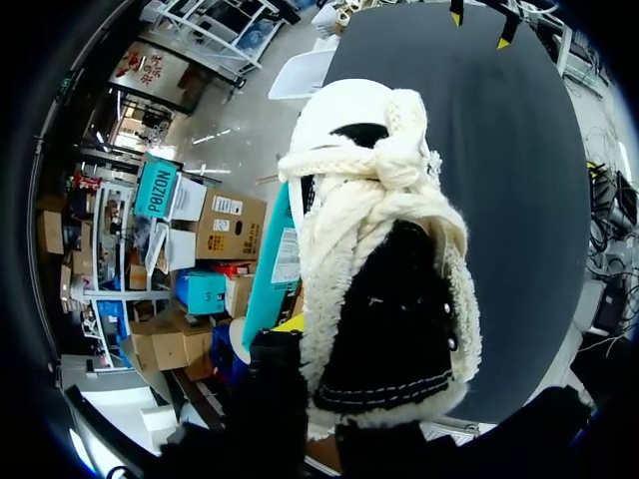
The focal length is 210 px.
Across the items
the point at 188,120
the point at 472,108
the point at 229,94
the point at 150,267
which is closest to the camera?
the point at 472,108

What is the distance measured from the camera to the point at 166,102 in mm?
2370

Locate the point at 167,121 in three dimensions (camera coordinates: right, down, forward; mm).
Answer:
(-3277, -2417, 3095)

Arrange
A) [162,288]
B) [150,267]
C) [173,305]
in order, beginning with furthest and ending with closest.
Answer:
[162,288] > [173,305] > [150,267]

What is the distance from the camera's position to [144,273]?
5.622ft

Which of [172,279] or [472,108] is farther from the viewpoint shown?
[172,279]

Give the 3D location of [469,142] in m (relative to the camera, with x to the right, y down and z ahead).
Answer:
(0.275, -0.172, 0.293)

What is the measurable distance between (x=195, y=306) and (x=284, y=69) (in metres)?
1.62

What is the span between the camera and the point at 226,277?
4.715 feet

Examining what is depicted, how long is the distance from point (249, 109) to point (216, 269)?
1.84 m

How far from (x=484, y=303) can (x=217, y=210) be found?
148.4 cm

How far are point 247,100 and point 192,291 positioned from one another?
2259mm

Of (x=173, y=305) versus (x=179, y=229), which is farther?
(x=173, y=305)

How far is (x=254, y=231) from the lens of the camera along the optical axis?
63.59 inches

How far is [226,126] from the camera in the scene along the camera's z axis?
2.31 m

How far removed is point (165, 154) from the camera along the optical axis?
3175 millimetres

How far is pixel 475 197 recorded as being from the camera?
290 millimetres

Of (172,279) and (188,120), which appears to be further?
(188,120)

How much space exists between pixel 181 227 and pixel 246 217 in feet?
1.67

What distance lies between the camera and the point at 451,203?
0.32 m

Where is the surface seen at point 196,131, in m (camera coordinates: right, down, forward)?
(-2.084, -1.725, 2.750)

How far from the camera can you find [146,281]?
1.75 meters

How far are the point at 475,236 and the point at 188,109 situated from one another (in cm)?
441.9
